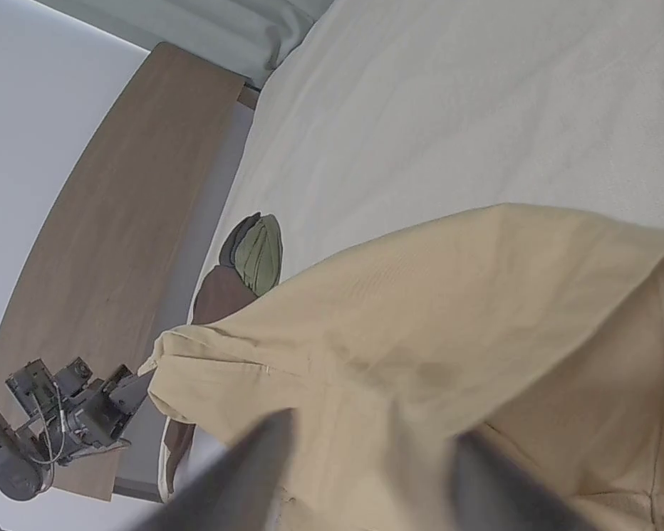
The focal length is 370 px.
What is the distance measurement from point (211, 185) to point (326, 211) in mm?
865

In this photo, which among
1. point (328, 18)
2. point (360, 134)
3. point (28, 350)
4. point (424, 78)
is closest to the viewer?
point (424, 78)

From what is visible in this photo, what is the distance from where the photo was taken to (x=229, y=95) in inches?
51.98

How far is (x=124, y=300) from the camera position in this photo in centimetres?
96.6

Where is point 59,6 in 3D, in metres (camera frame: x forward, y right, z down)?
(1.038, -1.093, -0.962)

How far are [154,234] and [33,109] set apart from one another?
2.134ft

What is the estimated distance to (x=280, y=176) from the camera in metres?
0.727

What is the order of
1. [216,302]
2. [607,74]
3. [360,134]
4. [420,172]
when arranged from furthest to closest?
[216,302]
[360,134]
[420,172]
[607,74]

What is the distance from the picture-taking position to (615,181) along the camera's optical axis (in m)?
0.165

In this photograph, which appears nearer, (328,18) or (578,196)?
(578,196)

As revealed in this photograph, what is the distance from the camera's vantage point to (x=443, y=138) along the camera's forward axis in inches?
12.29

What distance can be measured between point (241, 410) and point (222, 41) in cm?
134.0

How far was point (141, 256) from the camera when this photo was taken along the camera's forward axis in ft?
3.347

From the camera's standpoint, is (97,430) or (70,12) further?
(70,12)

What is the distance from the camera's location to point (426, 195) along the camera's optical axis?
31.2cm

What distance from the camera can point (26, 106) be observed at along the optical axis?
983 mm

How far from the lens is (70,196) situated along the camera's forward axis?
95.5 centimetres

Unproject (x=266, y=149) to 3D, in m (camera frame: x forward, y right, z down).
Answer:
(0.916, -0.171, -0.294)

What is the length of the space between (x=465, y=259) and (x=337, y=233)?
0.287 metres

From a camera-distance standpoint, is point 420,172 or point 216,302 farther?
point 216,302

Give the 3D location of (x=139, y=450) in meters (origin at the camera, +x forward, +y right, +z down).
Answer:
(0.886, -0.510, 0.497)

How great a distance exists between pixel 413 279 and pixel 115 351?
0.996 metres
